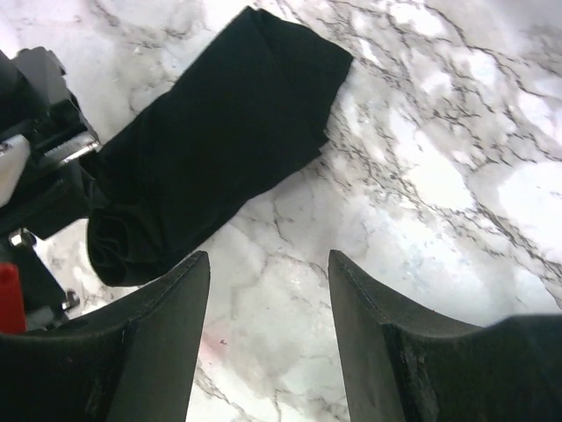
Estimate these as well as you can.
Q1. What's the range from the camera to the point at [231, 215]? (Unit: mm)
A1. approximately 237 mm

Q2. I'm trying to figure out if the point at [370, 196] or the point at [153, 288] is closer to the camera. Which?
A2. the point at [153, 288]

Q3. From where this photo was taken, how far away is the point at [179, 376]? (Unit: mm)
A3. approximately 103 mm

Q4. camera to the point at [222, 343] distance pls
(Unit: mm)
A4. approximately 253 mm

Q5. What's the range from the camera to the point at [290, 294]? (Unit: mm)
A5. approximately 238 mm

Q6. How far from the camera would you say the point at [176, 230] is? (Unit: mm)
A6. approximately 223 mm

